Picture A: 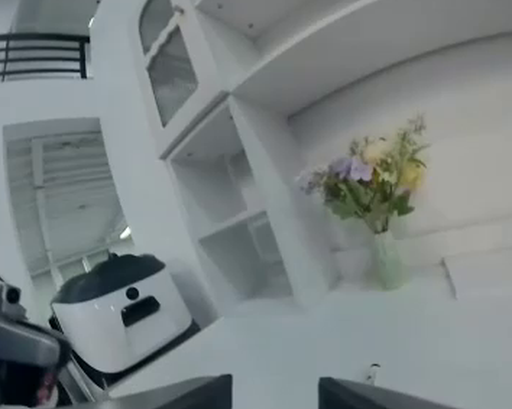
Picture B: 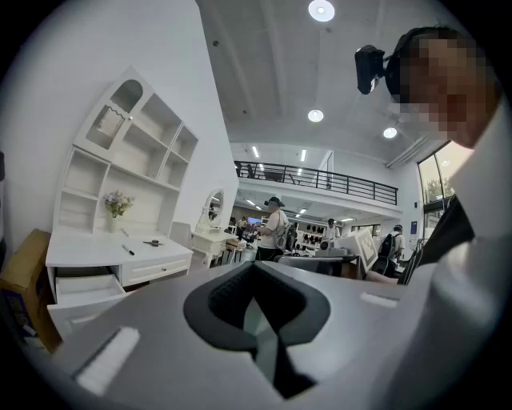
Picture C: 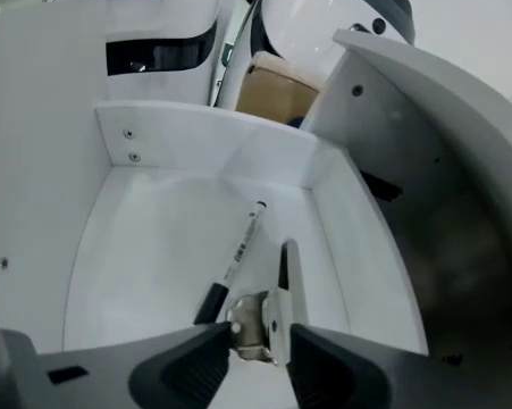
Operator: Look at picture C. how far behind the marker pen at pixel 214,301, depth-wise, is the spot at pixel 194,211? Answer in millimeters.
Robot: ~53 millimetres
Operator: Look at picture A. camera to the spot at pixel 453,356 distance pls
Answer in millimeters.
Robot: ~153 millimetres
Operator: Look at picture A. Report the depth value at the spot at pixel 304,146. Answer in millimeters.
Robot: ~640 millimetres
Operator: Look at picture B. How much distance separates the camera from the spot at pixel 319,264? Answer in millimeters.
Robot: ~143 millimetres
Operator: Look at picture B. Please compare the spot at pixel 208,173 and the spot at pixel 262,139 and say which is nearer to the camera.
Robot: The spot at pixel 208,173
